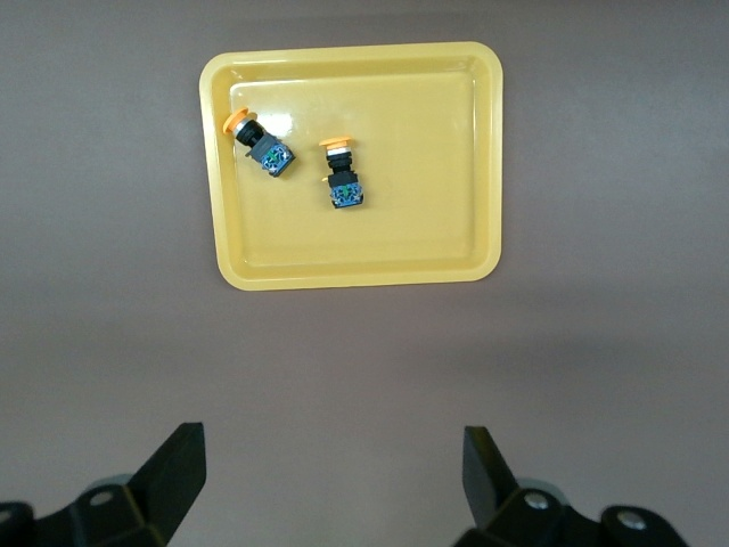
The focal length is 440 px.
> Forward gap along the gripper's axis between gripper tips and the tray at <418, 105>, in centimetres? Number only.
37.4
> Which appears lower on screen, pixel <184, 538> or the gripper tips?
pixel <184, 538>
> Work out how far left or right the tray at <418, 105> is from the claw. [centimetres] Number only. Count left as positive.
-7.4
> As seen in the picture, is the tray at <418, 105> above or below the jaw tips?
above
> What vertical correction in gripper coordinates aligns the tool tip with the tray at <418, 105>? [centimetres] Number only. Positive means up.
21.5
